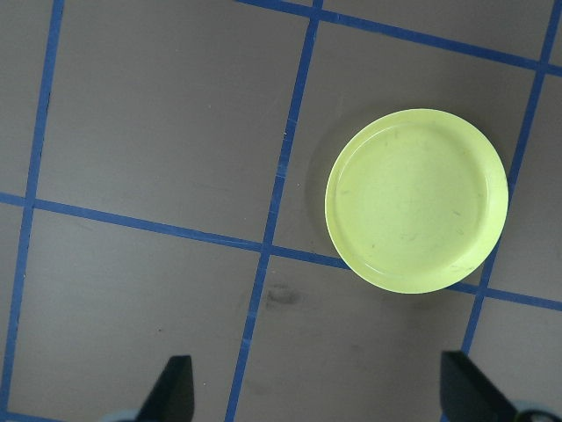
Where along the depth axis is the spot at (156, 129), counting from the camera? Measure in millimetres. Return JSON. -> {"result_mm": 404}
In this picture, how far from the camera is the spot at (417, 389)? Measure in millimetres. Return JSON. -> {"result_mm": 453}
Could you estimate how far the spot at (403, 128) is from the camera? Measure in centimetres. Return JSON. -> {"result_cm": 40.7}
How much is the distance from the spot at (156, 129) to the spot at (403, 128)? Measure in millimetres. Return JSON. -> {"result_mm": 246}
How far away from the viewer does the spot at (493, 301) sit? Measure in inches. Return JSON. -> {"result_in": 17.4}
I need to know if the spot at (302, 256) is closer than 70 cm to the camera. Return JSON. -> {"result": true}
